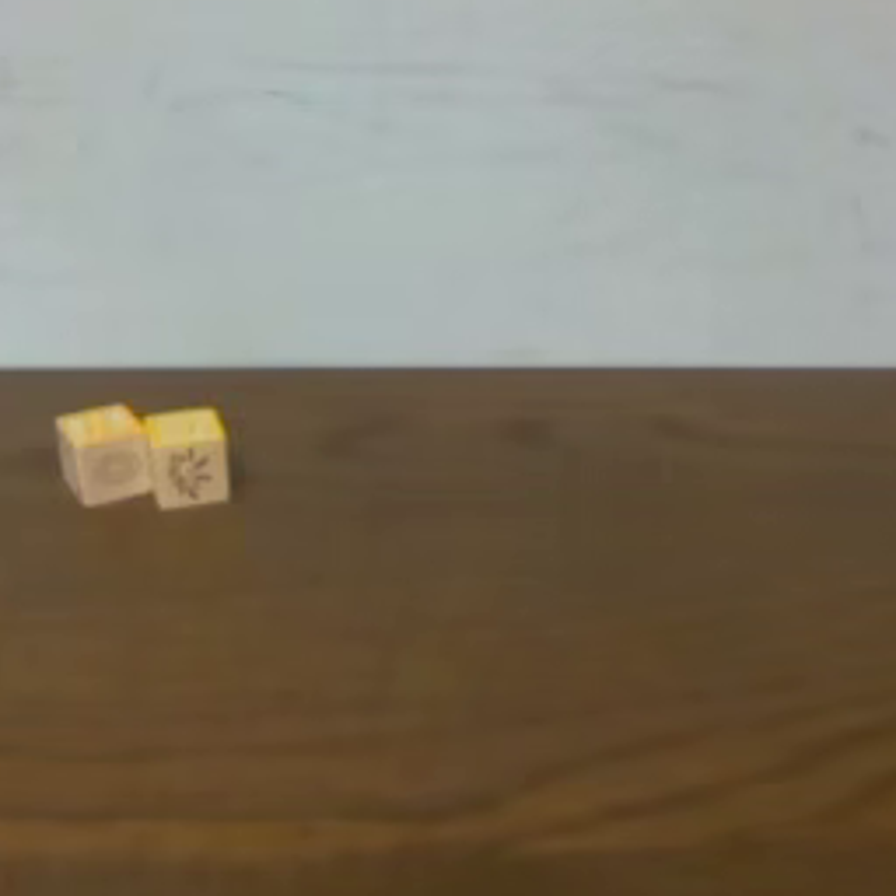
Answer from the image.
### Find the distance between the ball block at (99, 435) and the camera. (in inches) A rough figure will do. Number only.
18

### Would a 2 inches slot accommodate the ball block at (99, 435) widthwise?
Yes.

